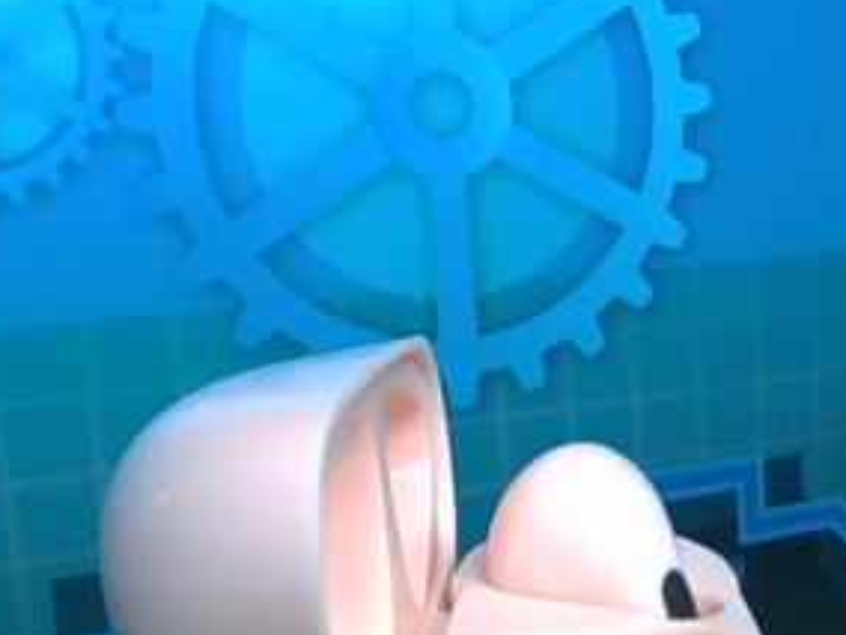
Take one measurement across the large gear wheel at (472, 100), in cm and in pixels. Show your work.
Real span ~ 27.5 cm
Edges: (154, 12), (703, 165)
Apparent span = sqrt((703 - 154)**2 + (165 - 12)**2) = 570 px
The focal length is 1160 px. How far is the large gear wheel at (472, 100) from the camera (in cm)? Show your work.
Depth = focal length * real span / apparent span = 1160 * 27.5 / 570 = 56.0 cm
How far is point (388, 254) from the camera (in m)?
0.549
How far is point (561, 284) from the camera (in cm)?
58.5
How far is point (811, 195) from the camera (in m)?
0.638
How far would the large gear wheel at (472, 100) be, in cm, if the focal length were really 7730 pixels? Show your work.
Depth = focal length * real span / apparent span = 7730 * 27.5 / 570 = 372.9 cm
